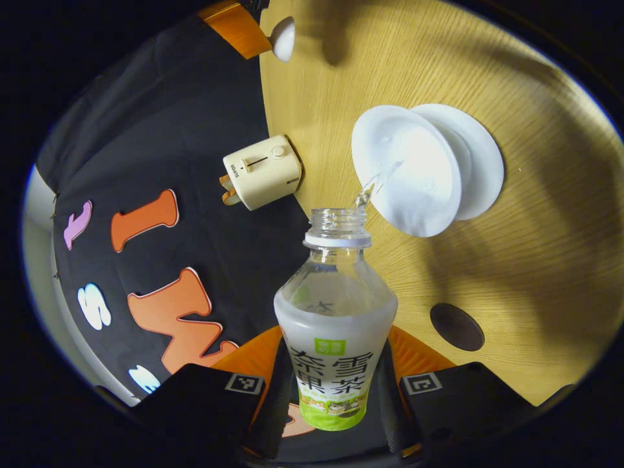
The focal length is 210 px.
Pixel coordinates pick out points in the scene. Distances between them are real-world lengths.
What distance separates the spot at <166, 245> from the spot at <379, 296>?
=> 573 mm
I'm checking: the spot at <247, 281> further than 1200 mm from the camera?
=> no
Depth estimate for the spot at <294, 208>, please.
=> 648 mm
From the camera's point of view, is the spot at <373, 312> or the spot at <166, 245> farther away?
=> the spot at <166, 245>
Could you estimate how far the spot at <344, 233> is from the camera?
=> 92 mm
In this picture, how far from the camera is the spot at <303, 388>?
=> 100 mm
